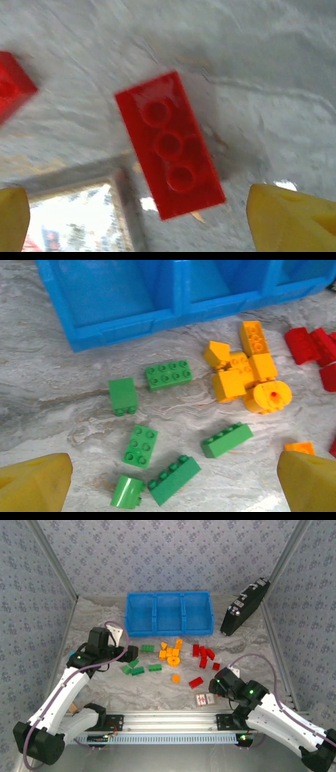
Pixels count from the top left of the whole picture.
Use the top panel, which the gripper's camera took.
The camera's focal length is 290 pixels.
The red brick at x=168, y=143 is positioned to the gripper's right.
To be level with the red brick at x=168, y=143, the gripper must still advance 0.04 meters.
